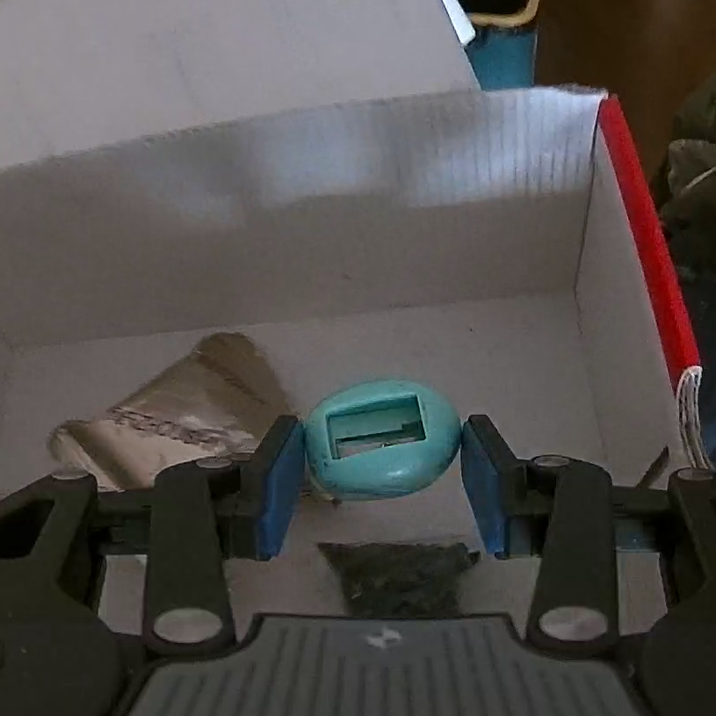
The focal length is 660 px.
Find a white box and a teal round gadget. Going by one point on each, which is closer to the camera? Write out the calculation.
White box: pixel (478, 246), depth ≈ 24.5 cm
Teal round gadget: pixel (386, 436), depth ≈ 14.3 cm
Compare the depths: 14.3 < 24.5
Closer to the camera: teal round gadget
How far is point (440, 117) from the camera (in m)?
0.196
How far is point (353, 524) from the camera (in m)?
0.230
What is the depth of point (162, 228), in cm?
23.3
